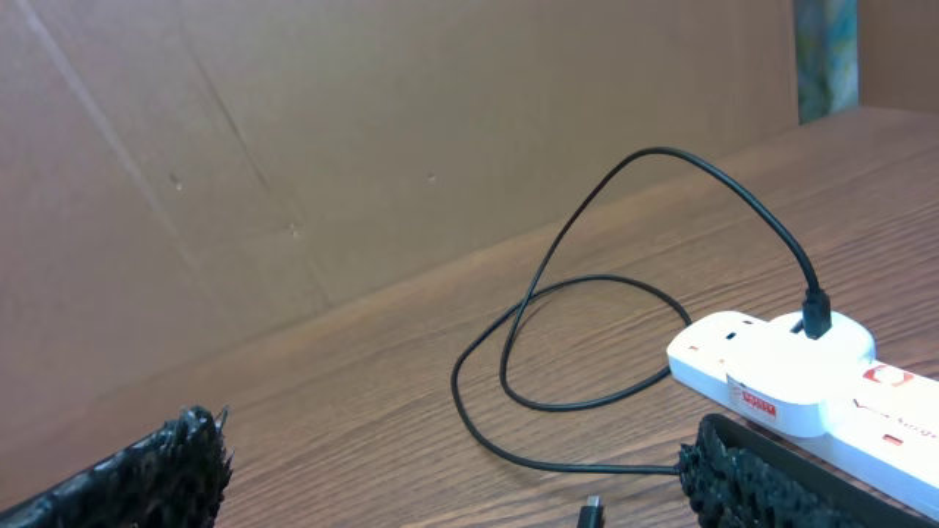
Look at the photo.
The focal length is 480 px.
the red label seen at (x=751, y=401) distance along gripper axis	13.1 cm
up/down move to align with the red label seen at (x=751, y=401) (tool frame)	down: 10.4 cm
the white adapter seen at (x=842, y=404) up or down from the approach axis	down
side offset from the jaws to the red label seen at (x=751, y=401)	right: 15.5 cm
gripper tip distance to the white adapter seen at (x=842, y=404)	24.3 cm
